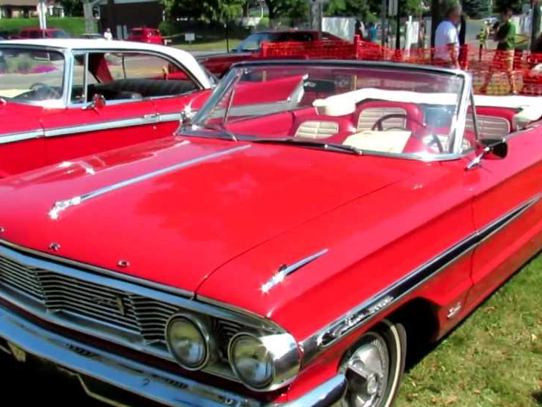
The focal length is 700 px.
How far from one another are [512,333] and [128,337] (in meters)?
2.38

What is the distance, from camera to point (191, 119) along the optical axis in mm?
4080

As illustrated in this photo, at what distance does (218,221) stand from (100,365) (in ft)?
2.18

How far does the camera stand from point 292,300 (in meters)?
2.17

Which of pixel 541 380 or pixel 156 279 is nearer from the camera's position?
pixel 156 279

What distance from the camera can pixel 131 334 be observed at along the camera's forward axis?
243cm

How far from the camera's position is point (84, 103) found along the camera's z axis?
532 cm

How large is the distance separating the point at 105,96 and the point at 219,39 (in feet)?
151

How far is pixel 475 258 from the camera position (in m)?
3.27

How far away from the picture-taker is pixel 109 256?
2398mm

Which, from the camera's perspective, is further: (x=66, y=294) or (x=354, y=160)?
(x=354, y=160)

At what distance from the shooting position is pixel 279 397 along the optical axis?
2.23m

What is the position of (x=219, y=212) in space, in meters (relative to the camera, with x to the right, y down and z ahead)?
(-0.19, 0.04, 2.67)

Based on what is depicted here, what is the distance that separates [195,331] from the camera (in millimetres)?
2229

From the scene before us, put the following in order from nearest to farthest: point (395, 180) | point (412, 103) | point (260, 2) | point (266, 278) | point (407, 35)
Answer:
1. point (266, 278)
2. point (395, 180)
3. point (412, 103)
4. point (407, 35)
5. point (260, 2)

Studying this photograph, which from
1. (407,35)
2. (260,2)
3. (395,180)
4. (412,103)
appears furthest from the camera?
(260,2)

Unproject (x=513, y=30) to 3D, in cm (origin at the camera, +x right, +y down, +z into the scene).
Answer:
(462, -330, 1388)

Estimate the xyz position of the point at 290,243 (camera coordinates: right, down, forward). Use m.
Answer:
(0.06, 0.14, 2.42)

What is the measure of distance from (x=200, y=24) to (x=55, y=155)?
5073cm

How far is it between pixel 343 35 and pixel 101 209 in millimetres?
32275

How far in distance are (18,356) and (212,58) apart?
10.1 meters

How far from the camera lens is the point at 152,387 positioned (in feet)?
7.58

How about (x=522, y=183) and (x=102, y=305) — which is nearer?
(x=102, y=305)
